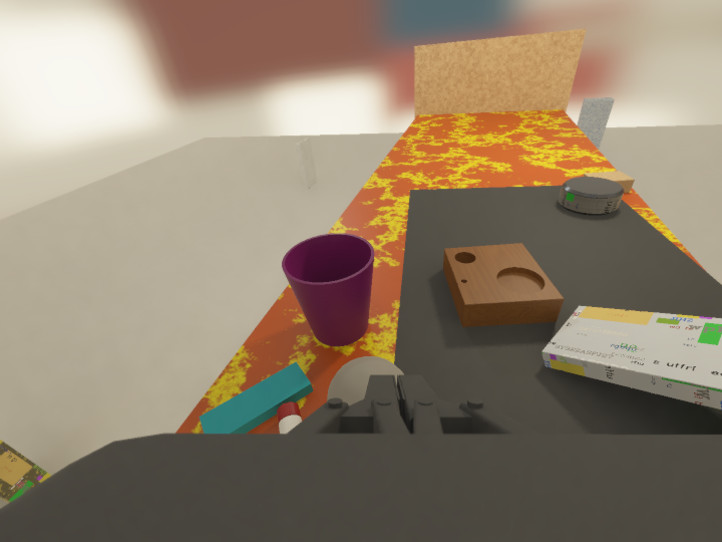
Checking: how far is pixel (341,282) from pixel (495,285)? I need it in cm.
17.7
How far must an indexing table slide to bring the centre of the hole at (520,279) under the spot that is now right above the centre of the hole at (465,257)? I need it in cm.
6.9
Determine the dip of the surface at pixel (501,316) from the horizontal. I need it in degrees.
90
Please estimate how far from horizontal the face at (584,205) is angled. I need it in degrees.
90
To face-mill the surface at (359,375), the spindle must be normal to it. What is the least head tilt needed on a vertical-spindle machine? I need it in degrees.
9
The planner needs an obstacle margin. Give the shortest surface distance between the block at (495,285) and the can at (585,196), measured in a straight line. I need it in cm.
18.6
